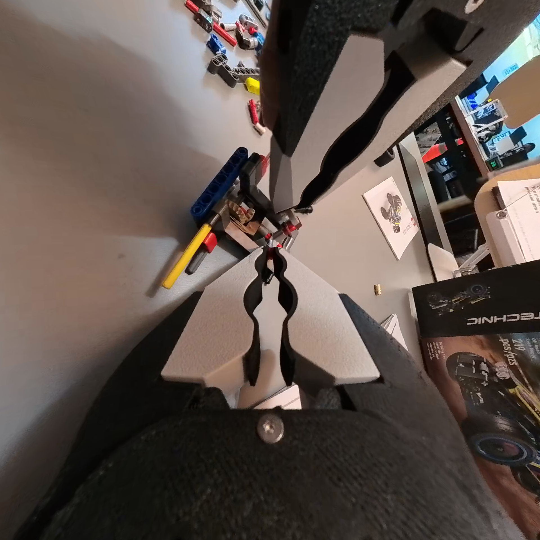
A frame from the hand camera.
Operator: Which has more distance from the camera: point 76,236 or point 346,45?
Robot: Point 76,236
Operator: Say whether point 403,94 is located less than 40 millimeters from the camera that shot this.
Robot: No
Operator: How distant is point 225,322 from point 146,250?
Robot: 70 millimeters
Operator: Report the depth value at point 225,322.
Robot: 80 millimeters
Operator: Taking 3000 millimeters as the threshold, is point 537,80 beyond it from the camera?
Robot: No
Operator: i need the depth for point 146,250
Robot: 120 millimeters
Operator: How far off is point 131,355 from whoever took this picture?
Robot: 69 millimeters
